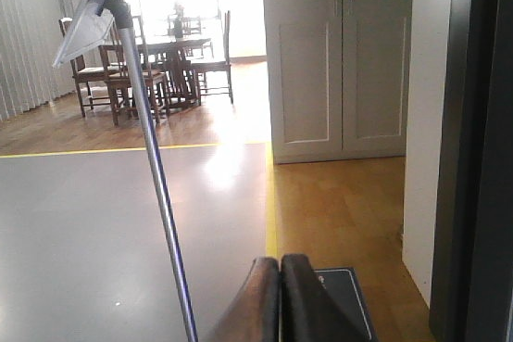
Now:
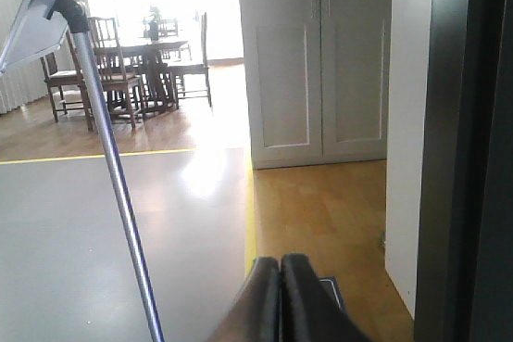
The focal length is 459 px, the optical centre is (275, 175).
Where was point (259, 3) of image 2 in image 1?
[282, 1]
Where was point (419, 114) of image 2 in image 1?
[437, 108]
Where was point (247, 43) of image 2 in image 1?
[270, 40]
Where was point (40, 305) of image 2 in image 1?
[72, 287]
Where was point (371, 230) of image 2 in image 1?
[389, 224]
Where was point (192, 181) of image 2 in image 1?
[214, 174]
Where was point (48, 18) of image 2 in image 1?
[99, 14]
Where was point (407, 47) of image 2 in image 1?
[427, 44]
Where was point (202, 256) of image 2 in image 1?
[224, 245]
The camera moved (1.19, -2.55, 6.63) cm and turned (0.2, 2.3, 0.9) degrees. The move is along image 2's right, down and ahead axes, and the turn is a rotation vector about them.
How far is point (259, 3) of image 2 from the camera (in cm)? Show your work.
Match in image 1: (282, 1)
Lens distortion: small
Without the rotation = (282, 1) rotated by (-0.2, -2.3, -0.9) degrees = (261, 3)
Parallax in x = 261 - 259 = 2 px, too small to triangulate
Depth by eye ≈ 271.8 cm
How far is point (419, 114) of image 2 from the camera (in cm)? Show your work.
Match in image 1: (437, 108)
Lens distortion: small
Without the rotation = (437, 108) rotated by (-0.2, -2.3, -0.9) degrees = (415, 108)
Parallax in y = 108 - 114 = -6 px, too small to triangulate
Depth by eye ≈ 133.6 cm
